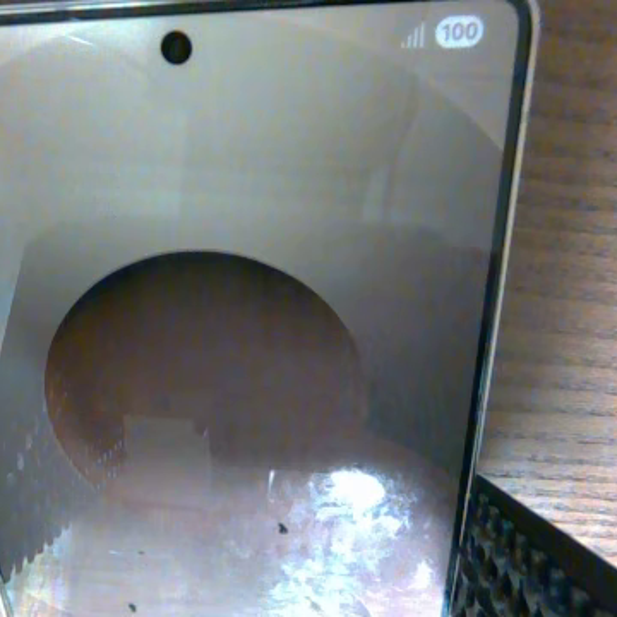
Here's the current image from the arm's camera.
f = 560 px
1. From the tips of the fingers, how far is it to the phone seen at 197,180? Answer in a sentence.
The phone seen at 197,180 sits 0.056 m from the gripper's fingertips.
